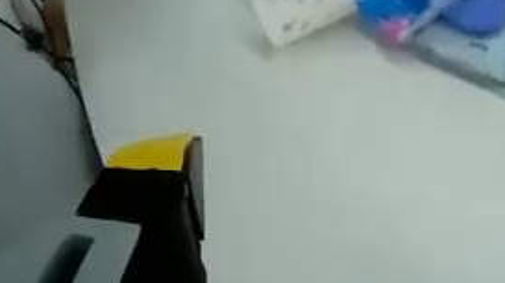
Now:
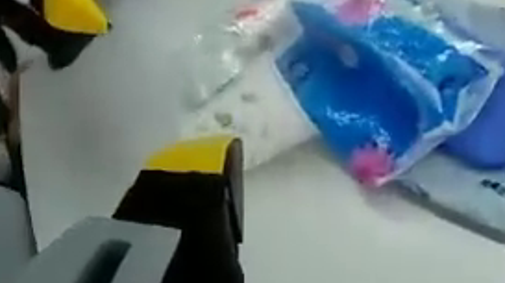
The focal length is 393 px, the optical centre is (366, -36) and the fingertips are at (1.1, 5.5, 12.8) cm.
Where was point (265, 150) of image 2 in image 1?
[316, 18]
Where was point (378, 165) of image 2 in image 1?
[399, 26]
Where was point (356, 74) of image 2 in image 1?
out of view
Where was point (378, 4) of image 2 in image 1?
out of view
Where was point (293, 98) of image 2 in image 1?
out of view
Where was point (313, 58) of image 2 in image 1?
out of view
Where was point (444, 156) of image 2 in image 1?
[444, 23]
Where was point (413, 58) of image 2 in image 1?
out of view
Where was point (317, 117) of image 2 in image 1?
out of view
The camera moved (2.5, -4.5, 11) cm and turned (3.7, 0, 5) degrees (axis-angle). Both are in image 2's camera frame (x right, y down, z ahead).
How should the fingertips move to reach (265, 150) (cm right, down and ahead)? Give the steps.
Match in image 1: (316, 18)
Lens distortion: too large to triangulate
Depth by eye ≈ 22.0 cm
Right of the camera ≈ -6.3 cm
Down from the camera ≈ 11.6 cm
From the fingertips = (right, down, depth) − fingertips = (-6.3, 11.6, 22.0) − (1.1, 5.5, 12.8) = (-7.4, 6.1, 9.2) cm
Between the fingers? no
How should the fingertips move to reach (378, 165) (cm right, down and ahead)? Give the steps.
Match in image 1: (399, 26)
Lens distortion: too large to triangulate
Depth by eye ≈ 20.0 cm
Right of the camera ≈ 0.7 cm
Down from the camera ≈ 11.3 cm
From the fingertips = (right, down, depth) − fingertips = (0.7, 11.3, 20.0) − (1.1, 5.5, 12.8) = (-0.4, 5.8, 7.2) cm
Between the fingers? no
